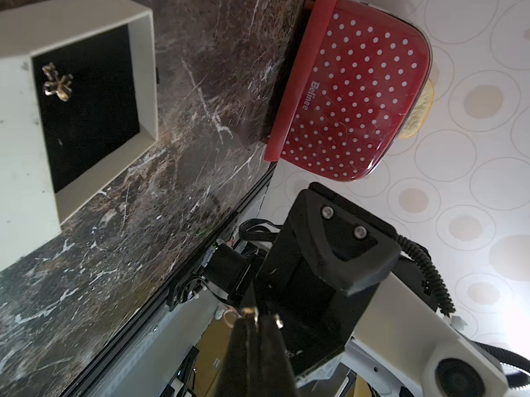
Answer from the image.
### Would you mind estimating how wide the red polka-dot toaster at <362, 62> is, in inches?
approximately 7.0 inches

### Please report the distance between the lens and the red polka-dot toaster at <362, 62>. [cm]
approximately 40.4 centimeters

